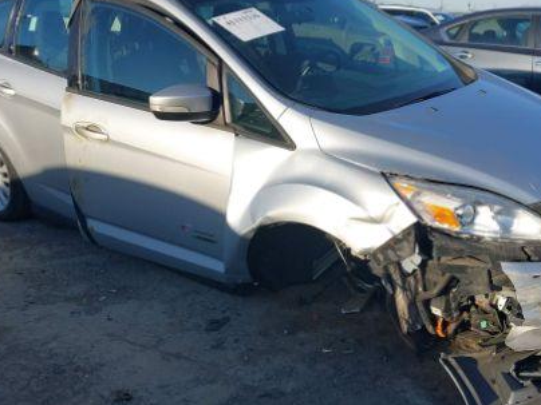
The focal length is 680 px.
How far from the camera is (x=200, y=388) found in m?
3.05

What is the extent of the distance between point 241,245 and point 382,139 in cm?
89

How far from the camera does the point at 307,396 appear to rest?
2.94 meters

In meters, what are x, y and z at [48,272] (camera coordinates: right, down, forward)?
(-1.39, 0.44, 4.35)

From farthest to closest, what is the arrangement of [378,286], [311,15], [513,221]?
[311,15]
[378,286]
[513,221]

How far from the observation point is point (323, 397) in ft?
9.61

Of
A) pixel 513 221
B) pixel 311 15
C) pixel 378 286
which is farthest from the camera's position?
pixel 311 15

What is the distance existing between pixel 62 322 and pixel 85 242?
3.79 feet

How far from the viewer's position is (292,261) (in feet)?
11.4

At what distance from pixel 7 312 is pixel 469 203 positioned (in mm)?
2598

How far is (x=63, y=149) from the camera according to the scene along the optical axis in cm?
413

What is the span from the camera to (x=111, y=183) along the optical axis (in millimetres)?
3853

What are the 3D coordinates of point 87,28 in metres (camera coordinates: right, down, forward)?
(-1.06, -1.01, 4.01)

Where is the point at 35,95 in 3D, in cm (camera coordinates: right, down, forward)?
(-145, -66, 428)

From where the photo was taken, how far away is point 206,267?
3584 mm

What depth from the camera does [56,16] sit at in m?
4.32

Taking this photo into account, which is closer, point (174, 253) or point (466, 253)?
point (466, 253)

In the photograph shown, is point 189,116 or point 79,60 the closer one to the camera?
point 189,116

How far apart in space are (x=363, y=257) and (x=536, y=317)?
733mm

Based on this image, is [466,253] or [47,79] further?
[47,79]

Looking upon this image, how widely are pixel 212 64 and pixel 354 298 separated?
1.40m

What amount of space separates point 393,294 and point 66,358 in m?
1.61

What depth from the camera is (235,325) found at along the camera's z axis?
3582mm
